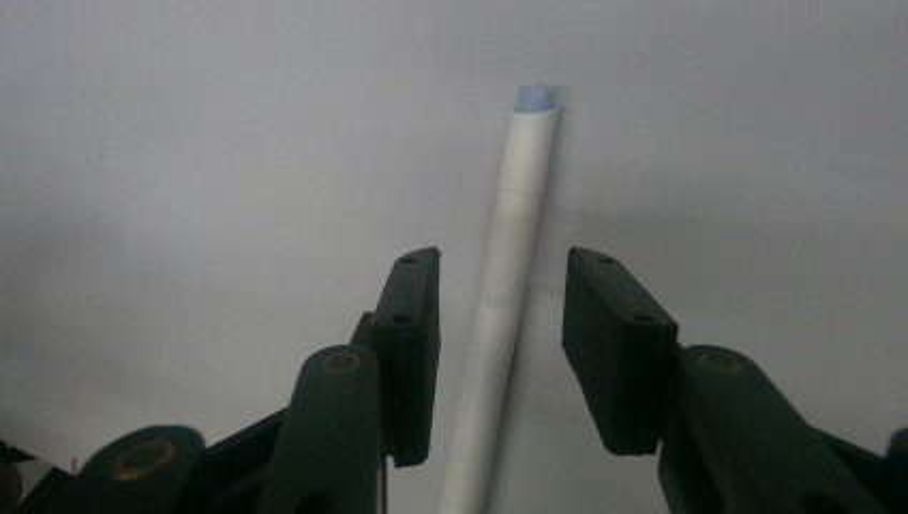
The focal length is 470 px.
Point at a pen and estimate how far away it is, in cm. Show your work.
Position in the image: (504, 311)
Opposite edges: (478, 296), (522, 305)
Apparent size = √((522 - 478)² + (305 - 296)²) = 45 px
Actual size ≈ 1.3 cm
Distance = focal length × actual size / apparent size = 470 × 1.3 / 45 = 13.6 cm
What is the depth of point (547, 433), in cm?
13.5
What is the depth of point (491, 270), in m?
0.132
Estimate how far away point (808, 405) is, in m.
0.114
